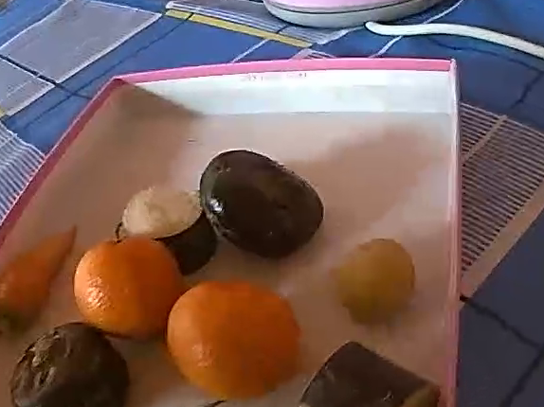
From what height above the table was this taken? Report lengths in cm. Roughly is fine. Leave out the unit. 17
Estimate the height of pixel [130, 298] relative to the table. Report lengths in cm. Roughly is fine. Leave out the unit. 3
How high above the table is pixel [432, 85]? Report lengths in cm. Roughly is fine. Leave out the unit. 2
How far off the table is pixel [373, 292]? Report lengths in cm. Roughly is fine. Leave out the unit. 2
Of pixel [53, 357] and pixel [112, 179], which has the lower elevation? pixel [112, 179]
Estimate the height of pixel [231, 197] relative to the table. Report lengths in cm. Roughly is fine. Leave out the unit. 3
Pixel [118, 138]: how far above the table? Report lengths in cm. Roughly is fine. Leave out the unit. 0
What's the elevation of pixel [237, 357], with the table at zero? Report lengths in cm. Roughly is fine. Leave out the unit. 3
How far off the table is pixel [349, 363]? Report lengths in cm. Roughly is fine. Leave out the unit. 4
